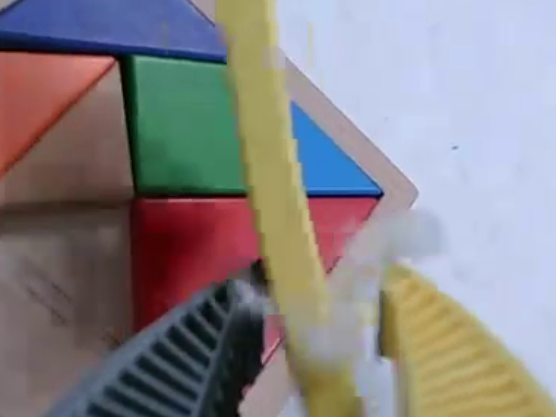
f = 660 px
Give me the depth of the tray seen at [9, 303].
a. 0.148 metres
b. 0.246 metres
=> a.
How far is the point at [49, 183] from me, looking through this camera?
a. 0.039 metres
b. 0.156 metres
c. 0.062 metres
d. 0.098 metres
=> b.
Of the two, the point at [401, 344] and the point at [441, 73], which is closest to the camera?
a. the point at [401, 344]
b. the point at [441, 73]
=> a.
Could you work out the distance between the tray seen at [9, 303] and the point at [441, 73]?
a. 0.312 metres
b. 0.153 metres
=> b.
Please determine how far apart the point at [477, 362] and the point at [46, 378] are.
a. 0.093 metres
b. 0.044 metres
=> a.
